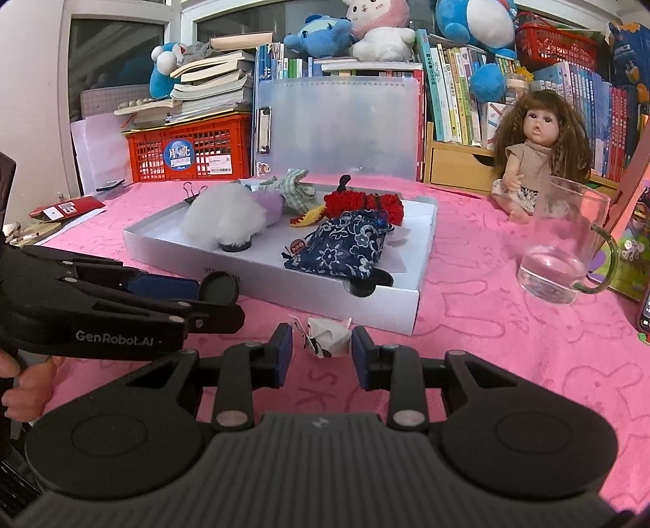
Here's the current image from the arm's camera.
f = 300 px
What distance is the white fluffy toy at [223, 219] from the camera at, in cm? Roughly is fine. 29
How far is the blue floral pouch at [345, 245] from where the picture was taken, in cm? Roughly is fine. 23
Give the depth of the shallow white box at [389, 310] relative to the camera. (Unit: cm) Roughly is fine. 18
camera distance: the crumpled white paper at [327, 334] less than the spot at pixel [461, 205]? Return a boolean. true
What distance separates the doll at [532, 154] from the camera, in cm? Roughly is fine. 39
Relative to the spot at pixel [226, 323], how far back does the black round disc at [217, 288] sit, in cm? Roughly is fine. 5
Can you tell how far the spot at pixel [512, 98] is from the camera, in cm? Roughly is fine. 44
